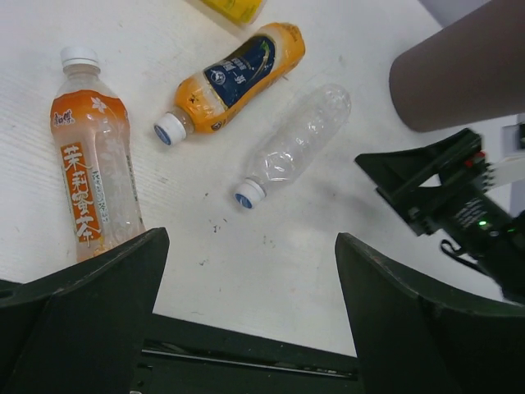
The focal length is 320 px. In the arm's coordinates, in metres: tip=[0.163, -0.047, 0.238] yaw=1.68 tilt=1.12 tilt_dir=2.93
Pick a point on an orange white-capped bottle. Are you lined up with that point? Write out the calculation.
Orange white-capped bottle: at (91, 176)
Going straight down, the gripper lands at: (142, 240)
Offset right in the picture ≈ -0.058 m
Offset up in the picture ≈ 0.051 m
Picture right, in the arm's axes = (cos(yaw), sin(yaw)) = (cos(1.68), sin(1.68)) = (-0.109, 0.994)
Picture up, in the arm's axes = (-sin(yaw), cos(yaw)) = (-0.994, -0.109)
Move = offset right × picture right + offset up × picture up = -0.058 × (-0.109, 0.994) + 0.051 × (-0.994, -0.109) = (-0.044, -0.063) m
New position = tip + move = (0.163, -0.047) + (-0.044, -0.063) = (0.119, -0.110) m
Length of the move = √((-0.044)² + (-0.063)²) = 0.077 m
Lined up (within 0.02 m)? 0.077 ≥ 0.02, so no
